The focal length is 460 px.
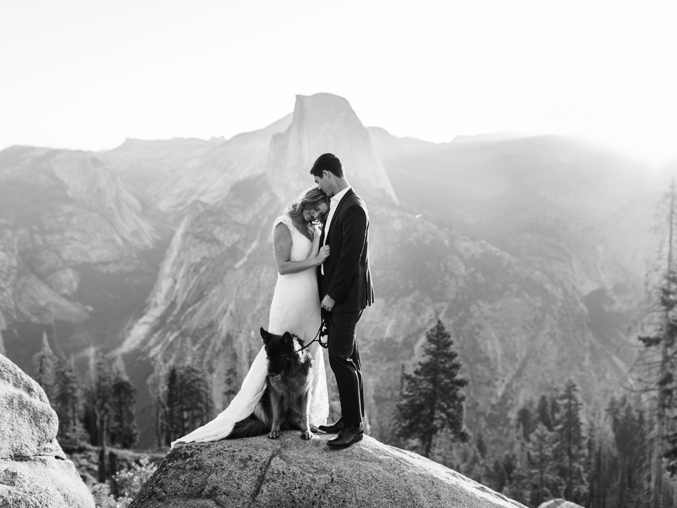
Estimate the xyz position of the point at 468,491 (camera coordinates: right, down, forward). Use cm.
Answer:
(163, 298, 582)

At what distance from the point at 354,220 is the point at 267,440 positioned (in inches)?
120

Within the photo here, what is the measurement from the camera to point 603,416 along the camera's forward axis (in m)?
57.8

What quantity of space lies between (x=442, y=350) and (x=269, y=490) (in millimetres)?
20498

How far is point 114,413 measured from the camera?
47035mm

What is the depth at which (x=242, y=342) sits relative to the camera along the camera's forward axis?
247ft

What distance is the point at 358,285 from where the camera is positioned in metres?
5.86

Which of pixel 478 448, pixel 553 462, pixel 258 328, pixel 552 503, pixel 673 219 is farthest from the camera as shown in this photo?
pixel 258 328

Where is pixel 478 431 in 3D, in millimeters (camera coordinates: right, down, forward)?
(18438, 23354, 61072)

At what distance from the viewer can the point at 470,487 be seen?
6191 mm

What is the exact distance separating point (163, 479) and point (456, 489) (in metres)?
3.62

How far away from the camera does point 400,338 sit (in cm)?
7294

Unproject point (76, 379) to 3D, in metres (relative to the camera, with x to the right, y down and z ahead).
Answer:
(-29.27, 14.02, 50.42)

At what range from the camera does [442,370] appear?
24312 millimetres

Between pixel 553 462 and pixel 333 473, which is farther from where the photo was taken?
pixel 553 462

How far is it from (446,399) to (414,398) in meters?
1.69

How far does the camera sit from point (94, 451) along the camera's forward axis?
38420mm

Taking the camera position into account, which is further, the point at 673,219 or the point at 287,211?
the point at 673,219

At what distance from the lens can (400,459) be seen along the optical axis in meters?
5.99

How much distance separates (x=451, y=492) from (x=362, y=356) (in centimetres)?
6733

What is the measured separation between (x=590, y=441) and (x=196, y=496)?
172ft

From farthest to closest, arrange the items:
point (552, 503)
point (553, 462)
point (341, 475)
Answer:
point (553, 462)
point (552, 503)
point (341, 475)

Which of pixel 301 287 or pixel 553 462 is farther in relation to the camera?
pixel 553 462
